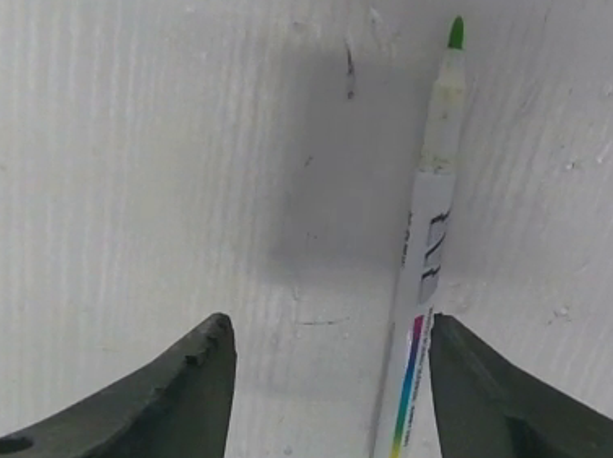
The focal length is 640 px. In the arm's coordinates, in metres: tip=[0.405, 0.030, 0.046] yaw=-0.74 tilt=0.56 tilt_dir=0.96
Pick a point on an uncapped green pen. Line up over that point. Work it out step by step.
Uncapped green pen: pixel (415, 281)
Spot straight below the gripper: (341, 286)
Gap right in the image ≈ 0.020 m
Gap up in the image ≈ 0.002 m
Image right, in the arm's axes = (cos(yaw), sin(yaw)) = (cos(-0.74), sin(-0.74)) = (0.738, -0.674)
Image up, in the arm's axes = (-sin(yaw), cos(yaw)) = (0.674, 0.738)
Move = gap right × image right + gap up × image up = 0.020 × (0.738, -0.674) + 0.002 × (0.674, 0.738) = (0.016, -0.012) m
New position = tip + move = (0.405, 0.030) + (0.016, -0.012) = (0.421, 0.018) m
Length of the move = √(0.016² + (-0.012)²) = 0.02000 m
Lined up already (within 0.02 m)? 0.02000 ≥ 0.02, so no
